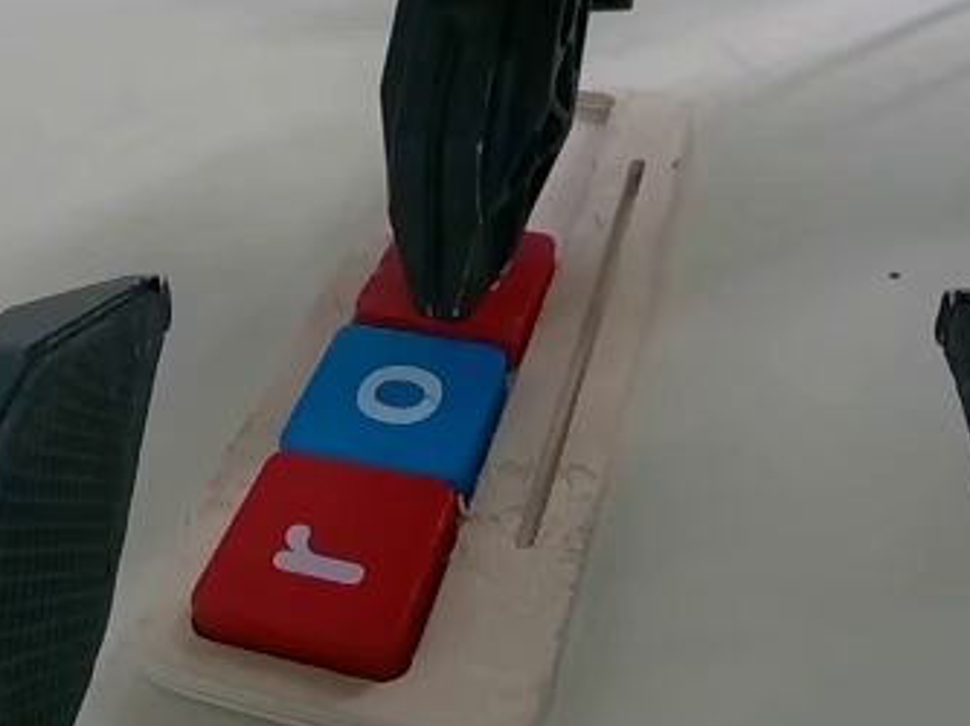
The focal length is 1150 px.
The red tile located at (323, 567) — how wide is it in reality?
Best guess: 3.0 centimeters.
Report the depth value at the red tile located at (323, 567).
Roughly 15.3 centimeters.
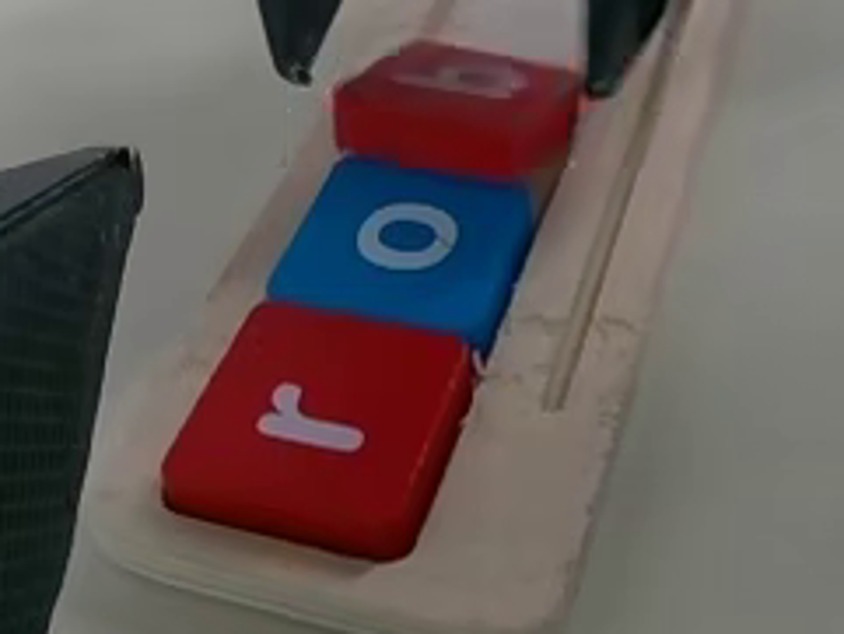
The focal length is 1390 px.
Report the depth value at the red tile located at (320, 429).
Roughly 15.8 centimeters.
